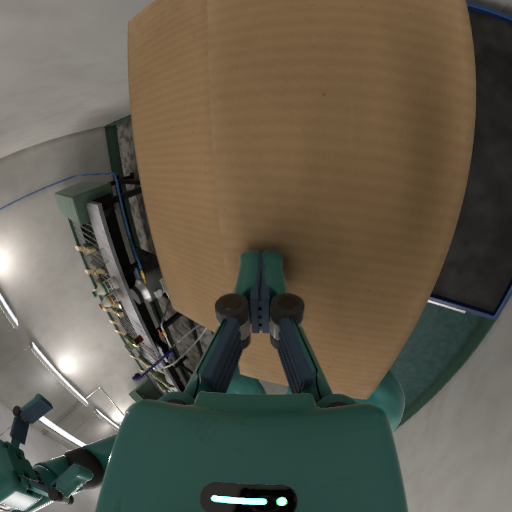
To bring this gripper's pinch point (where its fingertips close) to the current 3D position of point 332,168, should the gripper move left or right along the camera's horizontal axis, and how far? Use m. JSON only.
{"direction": "right", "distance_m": 0.034}

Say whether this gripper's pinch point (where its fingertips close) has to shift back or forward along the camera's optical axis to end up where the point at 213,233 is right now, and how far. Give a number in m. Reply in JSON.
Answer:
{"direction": "forward", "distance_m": 0.062}

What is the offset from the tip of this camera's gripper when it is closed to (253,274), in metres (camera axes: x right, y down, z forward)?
(-0.004, -0.005, -0.017)

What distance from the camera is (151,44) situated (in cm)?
13.5

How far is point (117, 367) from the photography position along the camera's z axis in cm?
270.9

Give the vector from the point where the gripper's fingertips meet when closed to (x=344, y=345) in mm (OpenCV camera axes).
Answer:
(63, 53, 25)

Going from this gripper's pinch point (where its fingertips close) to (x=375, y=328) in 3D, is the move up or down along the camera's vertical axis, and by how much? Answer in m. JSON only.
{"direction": "down", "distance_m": 0.036}

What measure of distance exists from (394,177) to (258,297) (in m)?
0.087

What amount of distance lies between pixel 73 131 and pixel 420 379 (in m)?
3.594

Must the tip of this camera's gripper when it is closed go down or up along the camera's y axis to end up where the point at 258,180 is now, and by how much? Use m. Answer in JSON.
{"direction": "up", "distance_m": 0.054}

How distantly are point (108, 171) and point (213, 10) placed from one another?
8.698 feet

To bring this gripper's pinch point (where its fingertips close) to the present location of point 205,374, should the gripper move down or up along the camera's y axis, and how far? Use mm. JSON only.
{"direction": "down", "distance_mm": 26}

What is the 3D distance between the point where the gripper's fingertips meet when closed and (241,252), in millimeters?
24

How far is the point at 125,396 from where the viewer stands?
9.461 feet

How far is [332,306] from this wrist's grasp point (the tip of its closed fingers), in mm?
51

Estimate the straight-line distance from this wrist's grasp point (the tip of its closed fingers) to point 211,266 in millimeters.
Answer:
95

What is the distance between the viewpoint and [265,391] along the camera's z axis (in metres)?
0.507

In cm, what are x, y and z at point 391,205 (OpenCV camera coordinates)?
(6.7, -2.5, 10.3)

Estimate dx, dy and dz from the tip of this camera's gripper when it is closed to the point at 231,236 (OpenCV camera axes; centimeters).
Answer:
(-1.8, -2.6, 0.9)

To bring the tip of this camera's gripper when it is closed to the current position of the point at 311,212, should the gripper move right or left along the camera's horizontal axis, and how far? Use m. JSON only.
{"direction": "right", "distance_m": 0.026}
